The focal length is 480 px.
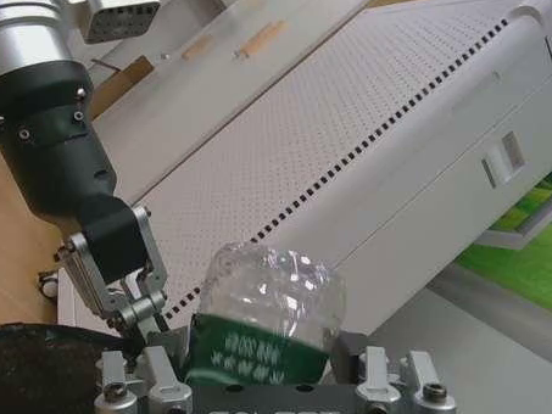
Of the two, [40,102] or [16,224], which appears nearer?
[40,102]

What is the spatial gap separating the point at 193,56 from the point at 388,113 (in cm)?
154.0

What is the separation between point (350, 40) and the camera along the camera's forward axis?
110.6cm

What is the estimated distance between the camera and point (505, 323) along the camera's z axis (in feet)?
3.006

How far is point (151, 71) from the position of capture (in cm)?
254.8

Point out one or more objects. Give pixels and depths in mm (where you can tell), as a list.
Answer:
- green-labelled bottle (265, 317)
- white appliance (386, 133): 720 mm

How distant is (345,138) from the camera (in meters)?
0.758

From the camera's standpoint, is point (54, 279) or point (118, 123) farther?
point (118, 123)

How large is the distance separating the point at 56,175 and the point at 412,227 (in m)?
0.636

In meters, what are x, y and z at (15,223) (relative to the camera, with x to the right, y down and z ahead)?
(-0.707, 0.043, 1.227)

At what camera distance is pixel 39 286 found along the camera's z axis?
1.056 m

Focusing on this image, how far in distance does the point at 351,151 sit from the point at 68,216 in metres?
0.552

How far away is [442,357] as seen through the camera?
0.929m

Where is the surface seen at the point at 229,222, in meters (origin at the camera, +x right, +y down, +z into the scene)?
(-0.076, 0.025, 0.763)

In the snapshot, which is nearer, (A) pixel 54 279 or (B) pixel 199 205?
(B) pixel 199 205

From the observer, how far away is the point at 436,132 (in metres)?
0.734

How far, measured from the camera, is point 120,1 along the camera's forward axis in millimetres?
250

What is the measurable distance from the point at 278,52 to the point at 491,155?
0.724 m
